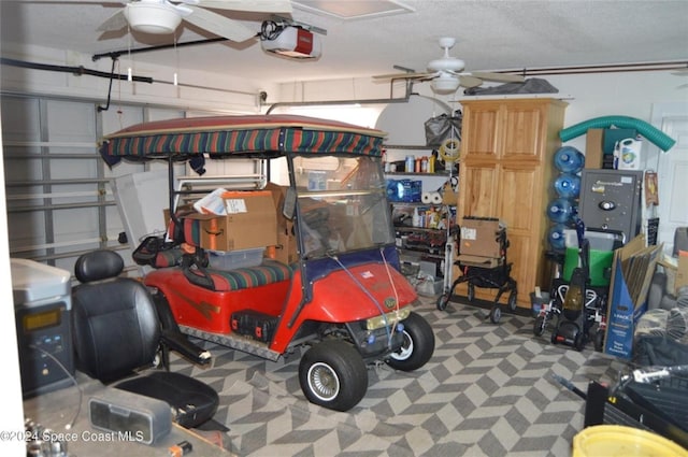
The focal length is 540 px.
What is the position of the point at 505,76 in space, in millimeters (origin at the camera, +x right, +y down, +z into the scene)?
(1525, -1429, 5070)

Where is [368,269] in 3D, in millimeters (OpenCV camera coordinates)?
(192, 324, 4262)

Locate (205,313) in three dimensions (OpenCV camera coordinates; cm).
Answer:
(-117, 72, 455)

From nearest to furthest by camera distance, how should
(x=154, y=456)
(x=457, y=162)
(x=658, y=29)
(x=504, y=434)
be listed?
(x=154, y=456)
(x=504, y=434)
(x=658, y=29)
(x=457, y=162)

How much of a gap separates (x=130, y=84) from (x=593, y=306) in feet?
20.1

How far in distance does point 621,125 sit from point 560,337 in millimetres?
2569

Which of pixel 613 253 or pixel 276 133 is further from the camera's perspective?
pixel 613 253

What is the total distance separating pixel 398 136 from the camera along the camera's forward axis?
7652 mm

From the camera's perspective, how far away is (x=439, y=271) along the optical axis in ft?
23.7

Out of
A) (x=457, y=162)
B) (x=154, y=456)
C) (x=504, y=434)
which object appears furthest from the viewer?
(x=457, y=162)

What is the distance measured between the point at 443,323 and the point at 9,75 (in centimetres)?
543

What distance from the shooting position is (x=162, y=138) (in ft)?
15.3

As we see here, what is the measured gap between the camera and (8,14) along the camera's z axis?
434 centimetres

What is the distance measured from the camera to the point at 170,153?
4.71 metres

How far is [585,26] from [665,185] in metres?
2.68

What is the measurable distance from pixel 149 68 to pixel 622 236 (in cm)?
617

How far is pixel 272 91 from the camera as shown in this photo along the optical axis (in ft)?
30.0

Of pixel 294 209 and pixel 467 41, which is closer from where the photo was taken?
pixel 294 209

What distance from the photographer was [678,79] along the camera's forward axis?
5930 mm

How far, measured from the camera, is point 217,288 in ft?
14.7

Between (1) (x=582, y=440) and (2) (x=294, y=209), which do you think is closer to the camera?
(1) (x=582, y=440)

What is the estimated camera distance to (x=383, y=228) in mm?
4555

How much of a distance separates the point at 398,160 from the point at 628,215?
3.23 meters
